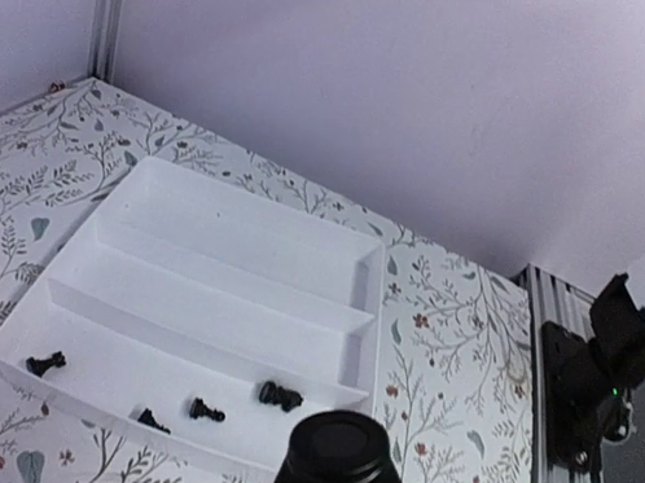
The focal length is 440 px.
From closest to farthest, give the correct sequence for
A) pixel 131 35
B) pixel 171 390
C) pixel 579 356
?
1. pixel 171 390
2. pixel 579 356
3. pixel 131 35

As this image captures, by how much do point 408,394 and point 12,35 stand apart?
2.032ft

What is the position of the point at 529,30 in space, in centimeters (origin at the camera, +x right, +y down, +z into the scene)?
(24.1, -24.5, 43.6)

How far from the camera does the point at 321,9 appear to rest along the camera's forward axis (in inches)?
19.47

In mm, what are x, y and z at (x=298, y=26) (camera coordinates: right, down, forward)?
(-32, -272, 514)

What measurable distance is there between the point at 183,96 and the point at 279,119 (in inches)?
6.15

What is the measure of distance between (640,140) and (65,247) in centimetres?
64.4

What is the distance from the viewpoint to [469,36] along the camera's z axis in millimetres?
462

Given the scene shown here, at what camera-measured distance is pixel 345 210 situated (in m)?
0.538

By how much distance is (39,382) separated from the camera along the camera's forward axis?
0.764ft

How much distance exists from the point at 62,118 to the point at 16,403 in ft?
1.242

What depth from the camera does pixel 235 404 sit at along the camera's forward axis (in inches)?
12.00

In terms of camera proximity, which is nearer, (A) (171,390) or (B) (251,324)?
(A) (171,390)

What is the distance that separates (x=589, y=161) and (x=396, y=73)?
0.910 feet

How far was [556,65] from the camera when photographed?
0.448 m

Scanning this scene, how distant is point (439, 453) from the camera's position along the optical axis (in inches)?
12.85

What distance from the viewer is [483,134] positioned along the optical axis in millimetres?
521

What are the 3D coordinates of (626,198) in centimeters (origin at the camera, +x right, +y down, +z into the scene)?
(41.5, -5.5, 50.4)

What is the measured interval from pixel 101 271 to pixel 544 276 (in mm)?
563

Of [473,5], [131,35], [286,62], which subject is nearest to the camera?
[473,5]

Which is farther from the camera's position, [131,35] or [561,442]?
[131,35]

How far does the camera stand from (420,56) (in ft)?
1.618

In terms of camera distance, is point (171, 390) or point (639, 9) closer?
point (171, 390)
